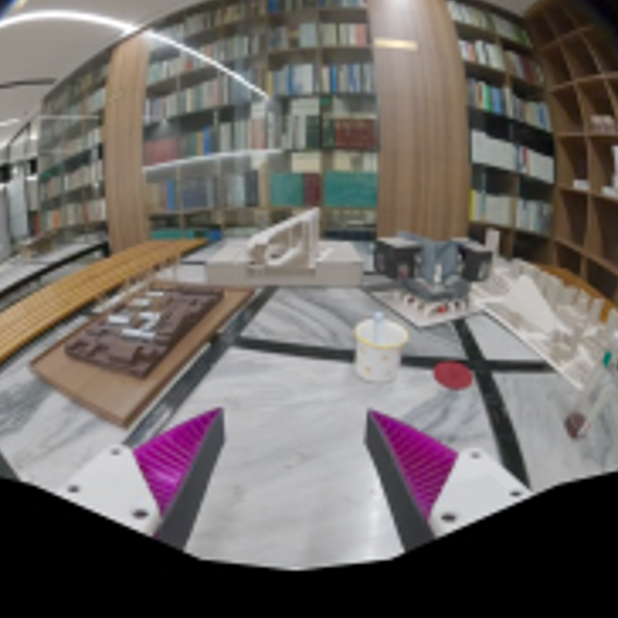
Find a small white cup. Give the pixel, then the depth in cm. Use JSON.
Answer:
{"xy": [382, 348], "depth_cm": 50.3}

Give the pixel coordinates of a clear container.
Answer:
[606, 378]

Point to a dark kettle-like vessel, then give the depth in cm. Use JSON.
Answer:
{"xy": [436, 266], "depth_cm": 77.4}

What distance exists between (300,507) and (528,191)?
327.6 centimetres

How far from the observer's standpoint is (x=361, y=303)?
0.886 meters

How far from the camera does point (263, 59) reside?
71.81 inches

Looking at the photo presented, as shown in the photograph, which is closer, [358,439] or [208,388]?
[358,439]

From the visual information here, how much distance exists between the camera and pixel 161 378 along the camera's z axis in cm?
51.4

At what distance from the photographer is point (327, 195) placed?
7.392 feet

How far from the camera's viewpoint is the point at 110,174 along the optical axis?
2461 millimetres

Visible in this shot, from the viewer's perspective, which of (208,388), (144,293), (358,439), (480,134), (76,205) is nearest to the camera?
(358,439)

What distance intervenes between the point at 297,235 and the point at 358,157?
5.083ft

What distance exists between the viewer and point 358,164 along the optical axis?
2.202 meters

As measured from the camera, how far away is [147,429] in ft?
1.359

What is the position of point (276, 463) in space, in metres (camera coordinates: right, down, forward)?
(-0.044, 0.220, 0.380)

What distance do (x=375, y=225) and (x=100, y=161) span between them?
10.360 ft

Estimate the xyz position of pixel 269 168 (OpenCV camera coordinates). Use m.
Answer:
(-0.317, -1.172, 2.265)

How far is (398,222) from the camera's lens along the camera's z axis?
7.280ft

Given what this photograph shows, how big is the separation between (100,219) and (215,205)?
5.476 ft

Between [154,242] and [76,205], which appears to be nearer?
[154,242]

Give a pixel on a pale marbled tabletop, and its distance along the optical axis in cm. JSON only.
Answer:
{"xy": [297, 432], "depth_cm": 43.6}
